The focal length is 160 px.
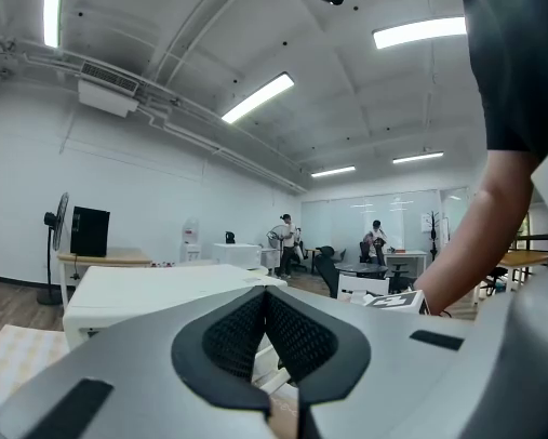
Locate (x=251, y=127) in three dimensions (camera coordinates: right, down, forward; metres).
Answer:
(-0.523, -2.203, 3.503)

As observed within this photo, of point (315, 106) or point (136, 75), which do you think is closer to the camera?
point (136, 75)

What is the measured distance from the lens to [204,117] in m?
2.51

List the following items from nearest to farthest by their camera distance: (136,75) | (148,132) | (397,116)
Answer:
(136,75), (148,132), (397,116)

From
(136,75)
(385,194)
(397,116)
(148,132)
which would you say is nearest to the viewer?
(136,75)

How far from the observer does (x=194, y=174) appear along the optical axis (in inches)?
114.56

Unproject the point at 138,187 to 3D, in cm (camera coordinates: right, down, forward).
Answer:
(-219.3, -48.4, 213.3)

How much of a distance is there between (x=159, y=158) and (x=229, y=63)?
1984 mm

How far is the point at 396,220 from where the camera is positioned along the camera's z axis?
3.97 metres

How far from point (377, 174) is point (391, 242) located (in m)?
2.03

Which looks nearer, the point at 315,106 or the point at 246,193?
the point at 315,106

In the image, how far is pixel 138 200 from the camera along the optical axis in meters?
2.14

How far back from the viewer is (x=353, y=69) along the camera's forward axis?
186.9cm

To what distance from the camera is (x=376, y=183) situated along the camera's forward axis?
4.42 m

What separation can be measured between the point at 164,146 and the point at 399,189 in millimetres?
5801

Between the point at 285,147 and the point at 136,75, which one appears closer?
the point at 136,75

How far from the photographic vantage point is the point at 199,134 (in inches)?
103.65

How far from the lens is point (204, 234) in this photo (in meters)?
3.08

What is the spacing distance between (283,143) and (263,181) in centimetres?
121.0

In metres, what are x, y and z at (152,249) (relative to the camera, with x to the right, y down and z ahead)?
(-1.995, 0.533, 2.312)

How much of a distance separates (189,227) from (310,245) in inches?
149.04

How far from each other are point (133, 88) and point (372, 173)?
5.86 meters

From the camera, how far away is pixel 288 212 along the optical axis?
537.2 cm
